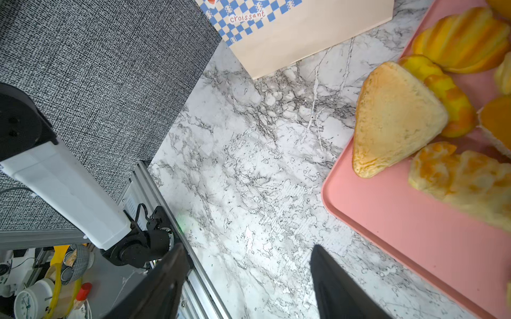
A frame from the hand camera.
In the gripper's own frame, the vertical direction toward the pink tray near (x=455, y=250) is down.
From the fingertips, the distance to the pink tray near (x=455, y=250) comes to 27.3 centimeters.
